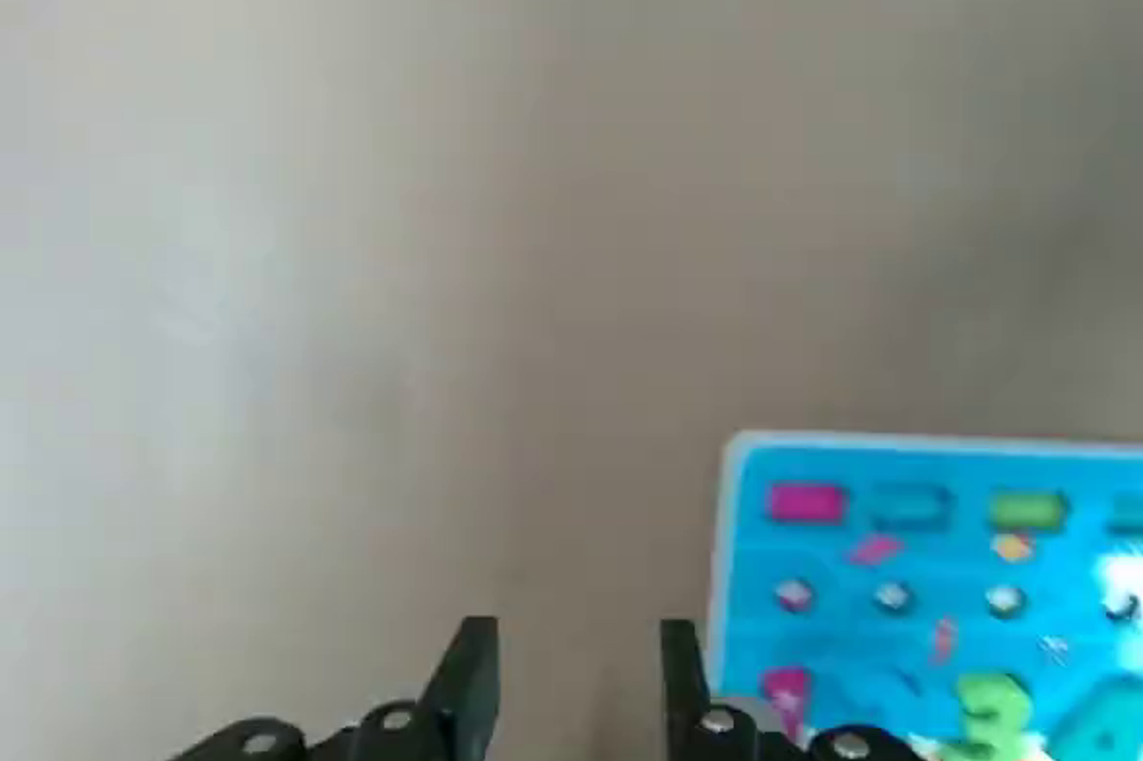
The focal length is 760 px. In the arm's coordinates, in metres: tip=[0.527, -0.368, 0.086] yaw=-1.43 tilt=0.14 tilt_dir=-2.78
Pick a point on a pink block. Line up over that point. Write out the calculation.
Pink block: pixel (814, 503)
Going straight down, the gripper lands at: (590, 498)
Offset right in the picture ≈ 0.072 m
Offset up in the picture ≈ -0.001 m
Picture right, in the arm's axes = (cos(yaw), sin(yaw)) = (cos(-1.43), sin(-1.43)) = (0.140, -0.990)
Picture up, in the arm's axes = (-sin(yaw), cos(yaw)) = (0.990, 0.140)
Move = offset right × picture right + offset up × picture up = 0.072 × (0.140, -0.990) + (-0.001) × (0.990, 0.140) = (0.009, -0.071) m
Target = tip + move = (0.527, -0.368) + (0.009, -0.071) = (0.536, -0.439) m
Distance to move = √(0.009² + (-0.071)²) = 0.072 m
Lined up already (within 0.02 m)? 0.072 ≥ 0.02, so no
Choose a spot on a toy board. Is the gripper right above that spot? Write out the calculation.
Toy board: pixel (1008, 604)
Going straight down, the gripper lands at: (590, 498)
Offset right in the picture ≈ 0.139 m
Offset up in the picture ≈ -0.039 m
Picture right, in the arm's axes = (cos(yaw), sin(yaw)) = (cos(-1.43), sin(-1.43)) = (0.140, -0.990)
Picture up, in the arm's axes = (-sin(yaw), cos(yaw)) = (0.990, 0.140)
Move = offset right × picture right + offset up × picture up = 0.139 × (0.140, -0.990) + (-0.039) × (0.990, 0.140) = (-0.019, -0.143) m
Target = tip + move = (0.527, -0.368) + (-0.019, -0.143) = (0.508, -0.511) m
Distance to move = √((-0.019)² + (-0.143)²) = 0.144 m
Lined up (within 0.02 m)? 0.144 ≥ 0.02, so no
